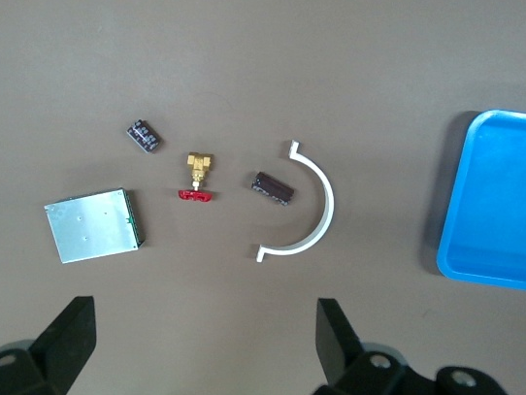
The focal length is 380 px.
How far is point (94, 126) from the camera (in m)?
0.597
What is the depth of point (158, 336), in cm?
65.4
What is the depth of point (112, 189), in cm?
61.3
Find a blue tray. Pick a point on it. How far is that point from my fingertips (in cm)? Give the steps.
Where the fingertips would meet: pixel (205, 319), depth ≈ 16.4 cm
Blue tray: pixel (488, 245), depth ≈ 59.7 cm
Forward = object depth − fingertip depth = 59.7 − 16.4 = 43.3 cm
Right of the fingertips ≈ 42.5 cm
Down from the fingertips ≈ 4.7 cm
Total distance = √(forward² + right² + down²) = √(43.3² + 42.5² + 4.7²) = 60.9 cm
